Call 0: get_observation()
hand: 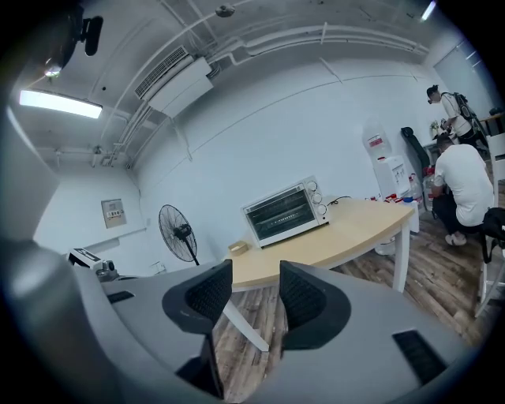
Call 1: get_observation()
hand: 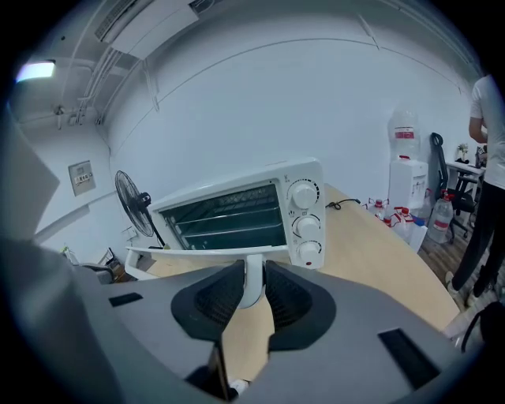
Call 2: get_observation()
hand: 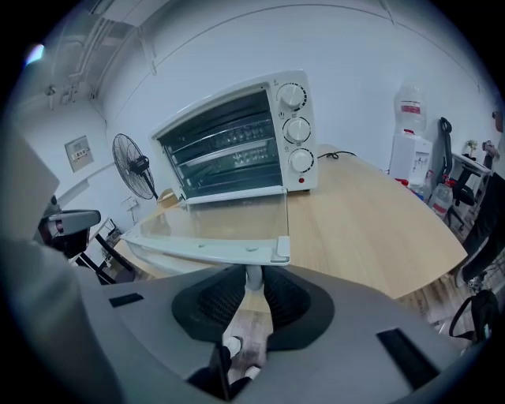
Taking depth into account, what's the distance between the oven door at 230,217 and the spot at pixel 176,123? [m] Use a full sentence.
The distance separating the oven door at 230,217 and the spot at pixel 176,123 is roughly 0.27 m.
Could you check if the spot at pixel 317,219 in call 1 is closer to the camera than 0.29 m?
Yes
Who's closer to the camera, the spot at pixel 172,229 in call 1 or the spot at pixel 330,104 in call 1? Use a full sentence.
Weighing the spot at pixel 172,229 in call 1 against the spot at pixel 330,104 in call 1 for camera distance, the nearer is the spot at pixel 172,229 in call 1.
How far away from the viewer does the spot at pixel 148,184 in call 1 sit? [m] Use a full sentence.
The camera is separated from the spot at pixel 148,184 in call 1 by 1.40 m.
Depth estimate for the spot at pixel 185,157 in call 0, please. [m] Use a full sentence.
The camera depth at the spot at pixel 185,157 in call 0 is 1.75 m.
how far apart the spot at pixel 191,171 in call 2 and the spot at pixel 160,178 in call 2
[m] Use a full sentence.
From the spot at pixel 191,171 in call 2 to the spot at pixel 160,178 in call 2 it is 1.21 m.
